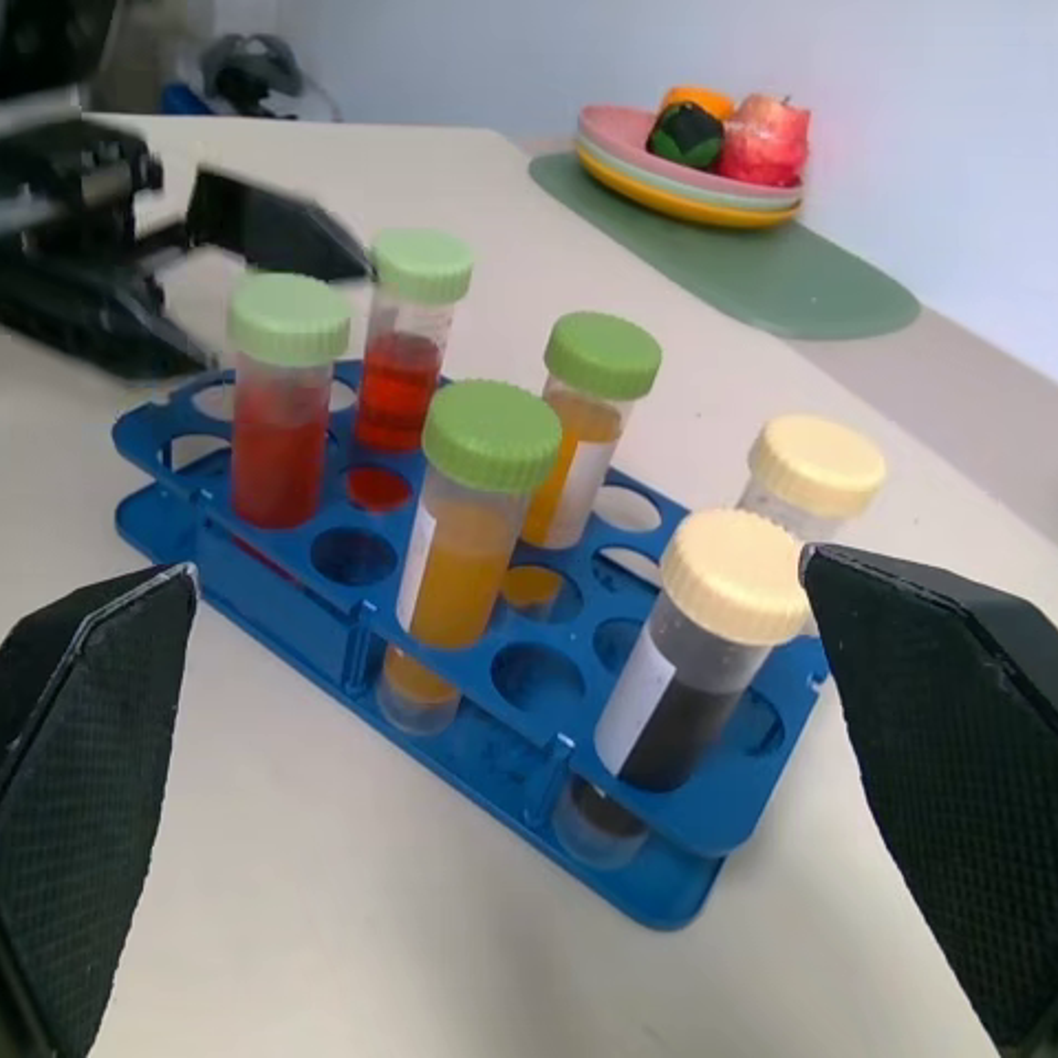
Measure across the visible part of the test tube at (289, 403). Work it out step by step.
Physical size ≈ 7.6 cm
Edges: (289, 276), (289, 527)
Size in the image = 527 - 276 = 251 px
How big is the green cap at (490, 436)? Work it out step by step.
Physical size ≈ 3.2 cm
Edges: (426, 420), (556, 453)
Size in the image = √((556 - 426)² + (453 - 420)²) = 134 px
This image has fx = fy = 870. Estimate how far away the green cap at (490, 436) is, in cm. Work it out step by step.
Depth = focal length · physical size / size in the image = 870 · 3.2 / 134 = 20.8 cm
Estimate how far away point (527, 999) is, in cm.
21.7
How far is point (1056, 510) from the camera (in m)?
0.45
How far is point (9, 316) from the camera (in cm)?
28.3
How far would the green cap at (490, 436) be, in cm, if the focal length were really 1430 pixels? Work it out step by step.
Depth = focal length · physical size / size in the image = 1430 · 3.2 / 134 = 34.1 cm
